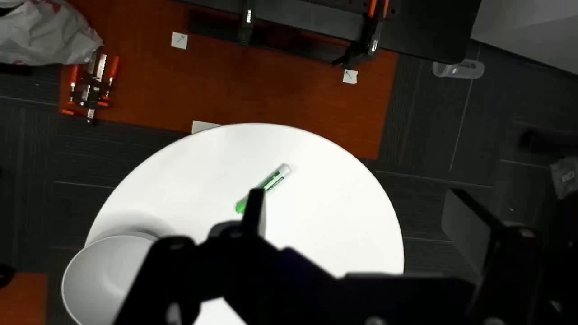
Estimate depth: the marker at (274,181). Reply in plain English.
The marker at (274,181) is at a depth of 58.0 centimeters.
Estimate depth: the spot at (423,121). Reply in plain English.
The spot at (423,121) is at a depth of 144.1 centimeters.
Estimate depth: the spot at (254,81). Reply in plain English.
The spot at (254,81) is at a depth of 124.6 centimeters.
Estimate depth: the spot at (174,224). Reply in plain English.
The spot at (174,224) is at a depth of 57.5 centimeters.
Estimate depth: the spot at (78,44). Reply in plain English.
The spot at (78,44) is at a depth of 103.7 centimeters.
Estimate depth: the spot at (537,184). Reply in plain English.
The spot at (537,184) is at a depth of 162.5 centimeters.
